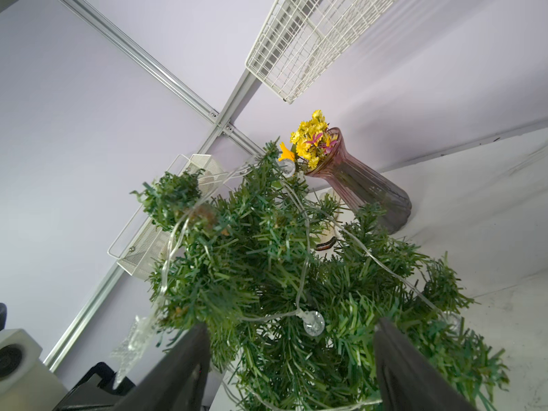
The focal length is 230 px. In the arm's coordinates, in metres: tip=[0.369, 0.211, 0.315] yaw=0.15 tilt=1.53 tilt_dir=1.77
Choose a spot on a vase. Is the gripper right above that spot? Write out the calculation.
Vase: pixel (359, 184)
Spot straight below the gripper: below the image
Offset right in the image: about 0.012 m
Offset up in the image: about 0.323 m
Image right, in the arm's axes = (cos(yaw), sin(yaw)) = (cos(0.15), sin(0.15)) = (0.989, 0.149)
Image up, in the arm's axes = (-sin(yaw), cos(yaw)) = (-0.149, 0.989)
Move = offset right * image right + offset up * image up = 0.012 * (0.989, 0.149) + 0.323 * (-0.149, 0.989) = (-0.036, 0.321) m
Target = tip + move = (0.369, 0.211) + (-0.036, 0.321) = (0.333, 0.532) m
Length of the move = sqrt((-0.036)^2 + 0.321^2) = 0.323 m
Lined up (within 0.02 m)? 0.323 >= 0.02, so no
